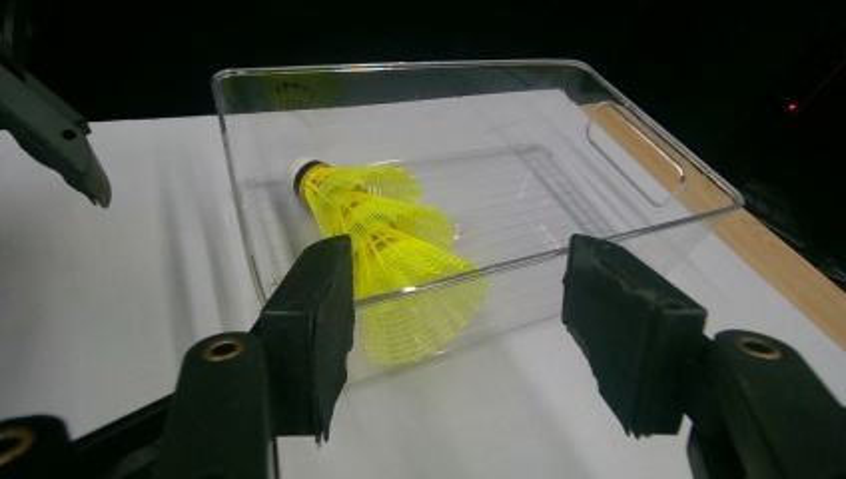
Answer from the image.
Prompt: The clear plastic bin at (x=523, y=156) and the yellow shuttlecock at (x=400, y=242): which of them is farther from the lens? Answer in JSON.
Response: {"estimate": "clear plastic bin"}

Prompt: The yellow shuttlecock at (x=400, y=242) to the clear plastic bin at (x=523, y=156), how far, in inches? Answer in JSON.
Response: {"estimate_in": 7.8}

